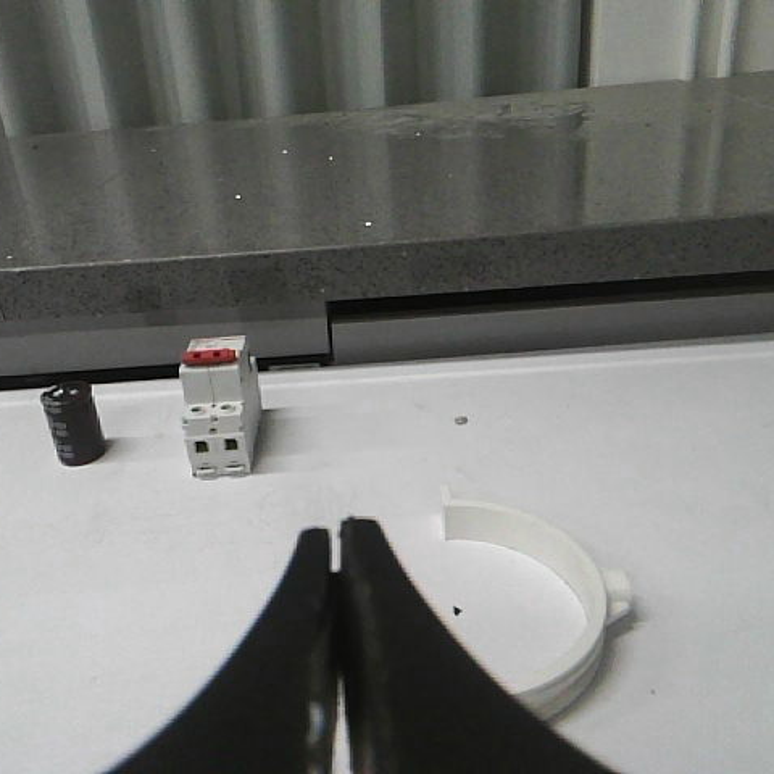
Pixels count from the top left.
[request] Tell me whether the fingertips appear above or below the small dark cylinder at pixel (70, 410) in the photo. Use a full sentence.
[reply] In the photo, the fingertips are below the small dark cylinder at pixel (70, 410).
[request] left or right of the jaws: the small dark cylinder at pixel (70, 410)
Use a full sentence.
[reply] Relative to the gripper, the small dark cylinder at pixel (70, 410) is on the left.
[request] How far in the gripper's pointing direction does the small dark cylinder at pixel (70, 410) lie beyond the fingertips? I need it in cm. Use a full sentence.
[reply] The approach-axis offset between the TCP and the small dark cylinder at pixel (70, 410) is 34.3 cm.
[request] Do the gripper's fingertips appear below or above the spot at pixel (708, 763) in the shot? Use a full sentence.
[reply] The gripper's fingertips appear above the spot at pixel (708, 763) in the shot.
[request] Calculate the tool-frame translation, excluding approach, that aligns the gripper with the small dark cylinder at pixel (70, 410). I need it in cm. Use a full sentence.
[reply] Aligning the claw with the small dark cylinder at pixel (70, 410) in the end effector's frame takes 16.4 cm to the left and 12.2 cm down.
